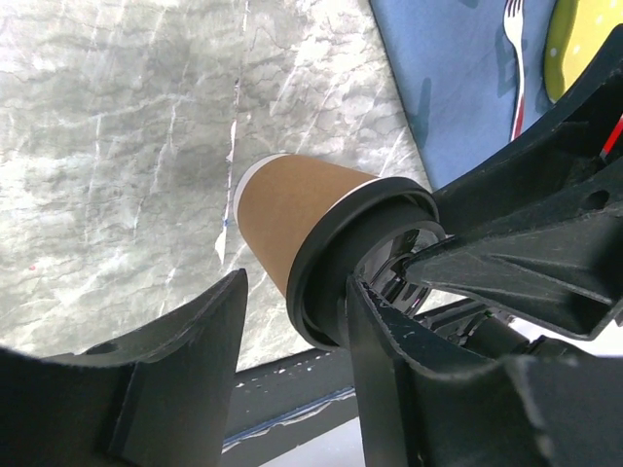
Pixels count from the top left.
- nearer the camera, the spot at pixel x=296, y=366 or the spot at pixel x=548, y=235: The spot at pixel x=548, y=235.
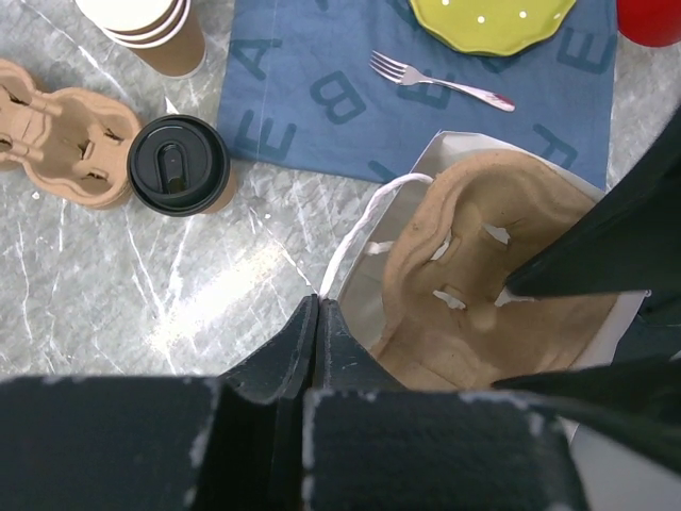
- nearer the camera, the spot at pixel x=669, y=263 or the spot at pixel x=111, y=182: The spot at pixel x=669, y=263.
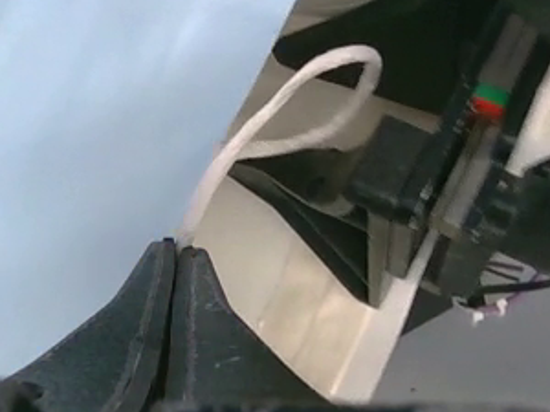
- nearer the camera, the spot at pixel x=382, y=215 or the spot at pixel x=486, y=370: The spot at pixel x=382, y=215.
